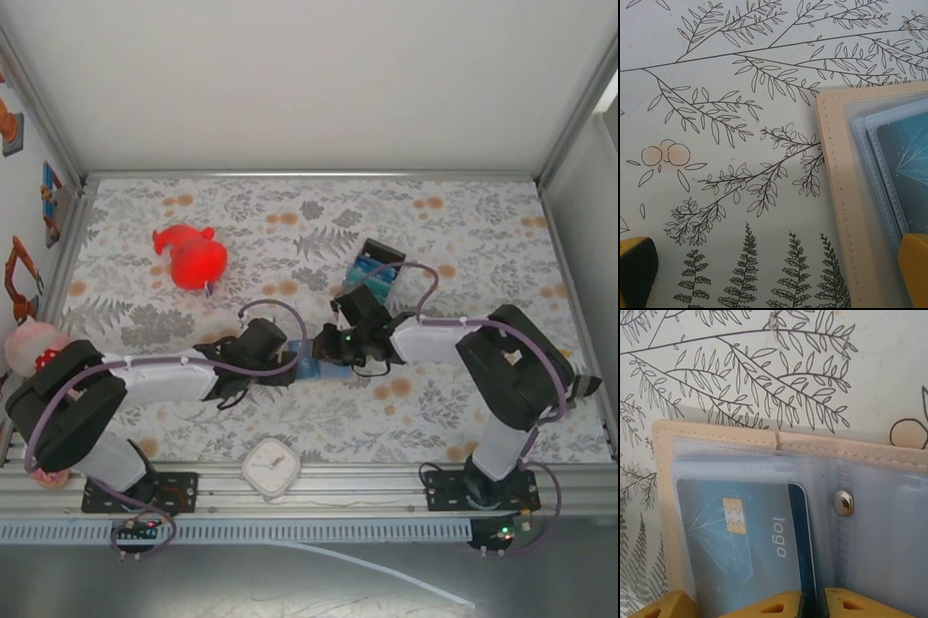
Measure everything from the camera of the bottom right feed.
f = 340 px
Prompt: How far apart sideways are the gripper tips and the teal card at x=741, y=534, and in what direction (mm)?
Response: About 21 mm to the left, I think.

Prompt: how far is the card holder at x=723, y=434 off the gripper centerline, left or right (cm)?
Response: Approximately 2.9 cm to the left.

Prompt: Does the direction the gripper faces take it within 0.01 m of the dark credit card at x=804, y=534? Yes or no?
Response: no

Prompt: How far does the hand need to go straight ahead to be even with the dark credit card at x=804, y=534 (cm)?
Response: Around 0.5 cm to go.

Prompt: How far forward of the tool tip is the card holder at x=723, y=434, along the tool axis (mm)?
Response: 36 mm from the fingertips.

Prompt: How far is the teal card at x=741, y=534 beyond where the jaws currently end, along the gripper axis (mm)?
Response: About 16 mm, forward only.

